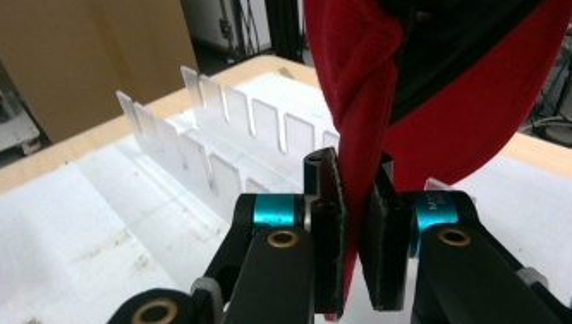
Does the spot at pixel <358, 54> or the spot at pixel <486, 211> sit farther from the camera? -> The spot at pixel <486, 211>.
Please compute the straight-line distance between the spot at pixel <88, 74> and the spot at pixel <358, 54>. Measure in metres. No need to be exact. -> 1.71 metres.
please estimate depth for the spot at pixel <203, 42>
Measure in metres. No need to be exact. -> 2.12 metres.
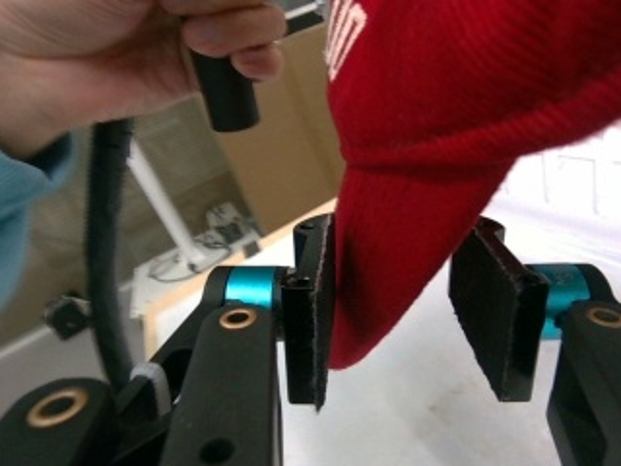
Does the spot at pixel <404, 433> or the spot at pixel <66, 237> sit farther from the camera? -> The spot at pixel <66, 237>.
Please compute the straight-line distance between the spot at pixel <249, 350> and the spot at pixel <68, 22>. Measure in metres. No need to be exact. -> 0.15 metres.
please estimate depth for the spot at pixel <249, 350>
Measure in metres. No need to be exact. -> 0.06 metres.
